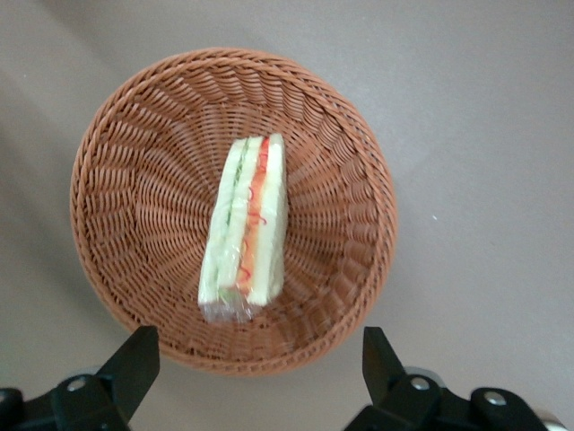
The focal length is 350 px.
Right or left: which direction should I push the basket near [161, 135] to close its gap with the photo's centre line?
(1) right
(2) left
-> 1
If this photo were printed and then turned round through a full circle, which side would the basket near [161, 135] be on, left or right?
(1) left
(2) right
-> 1
